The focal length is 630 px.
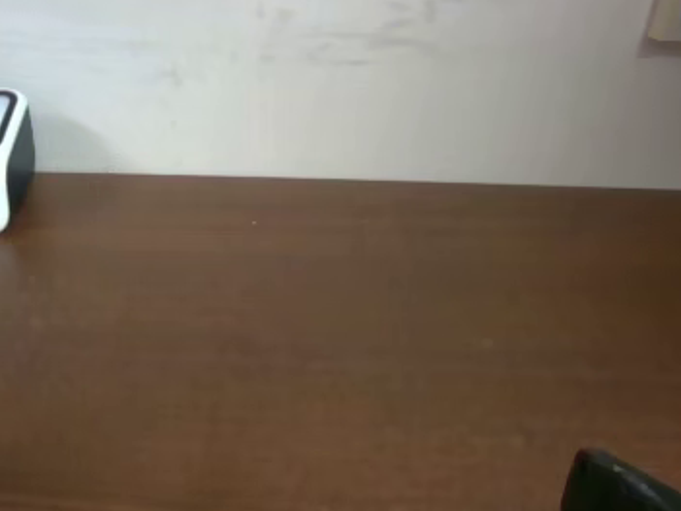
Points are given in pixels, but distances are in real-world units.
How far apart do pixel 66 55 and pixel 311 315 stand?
0.339 meters

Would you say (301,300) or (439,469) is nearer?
(439,469)

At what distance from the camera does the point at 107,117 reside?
57.5 centimetres

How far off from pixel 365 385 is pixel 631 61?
0.411m

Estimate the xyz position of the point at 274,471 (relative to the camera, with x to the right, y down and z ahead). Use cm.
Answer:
(-3.4, 10.7, 31.3)

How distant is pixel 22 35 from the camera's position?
0.528 meters

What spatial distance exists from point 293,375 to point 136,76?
339 millimetres

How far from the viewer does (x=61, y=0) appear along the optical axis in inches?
20.41

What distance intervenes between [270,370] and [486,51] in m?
0.363

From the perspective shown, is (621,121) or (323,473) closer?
(323,473)

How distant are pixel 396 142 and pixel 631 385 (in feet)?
1.004

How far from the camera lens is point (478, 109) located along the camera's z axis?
60.7cm

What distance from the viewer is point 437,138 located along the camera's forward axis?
618mm

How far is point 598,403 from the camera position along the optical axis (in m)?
0.385

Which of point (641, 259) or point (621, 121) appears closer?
point (641, 259)

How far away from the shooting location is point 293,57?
565 mm

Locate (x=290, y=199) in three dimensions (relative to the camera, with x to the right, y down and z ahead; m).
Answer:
(-0.048, -0.052, 0.585)

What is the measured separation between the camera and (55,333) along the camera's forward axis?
38.6 cm

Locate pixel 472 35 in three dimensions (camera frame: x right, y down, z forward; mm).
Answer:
(112, -192, 572)

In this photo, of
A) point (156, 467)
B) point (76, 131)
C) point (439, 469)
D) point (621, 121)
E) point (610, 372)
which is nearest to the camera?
point (156, 467)

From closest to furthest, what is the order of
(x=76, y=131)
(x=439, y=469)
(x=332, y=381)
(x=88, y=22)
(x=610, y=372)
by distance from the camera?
1. (x=439, y=469)
2. (x=332, y=381)
3. (x=610, y=372)
4. (x=88, y=22)
5. (x=76, y=131)

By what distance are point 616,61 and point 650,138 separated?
8.9 centimetres

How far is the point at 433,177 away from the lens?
638 mm
